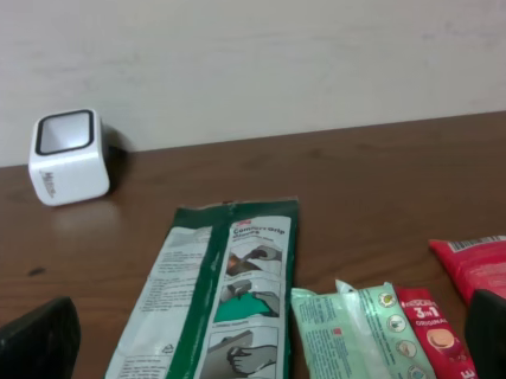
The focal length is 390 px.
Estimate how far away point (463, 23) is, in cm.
55.7
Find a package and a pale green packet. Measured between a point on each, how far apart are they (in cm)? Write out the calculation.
Package: at (202, 351), depth ≈ 26.6 cm
Pale green packet: at (370, 367), depth ≈ 24.0 cm
Gap across the image ≈ 11.0 cm
Depth gap = 26.6 - 24.0 = 2.6 cm
Total distance = √(gap across the image² + depth gap²) = √(11.0² + 2.6²) = 11.3 cm
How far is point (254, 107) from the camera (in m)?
0.601
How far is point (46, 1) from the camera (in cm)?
51.1
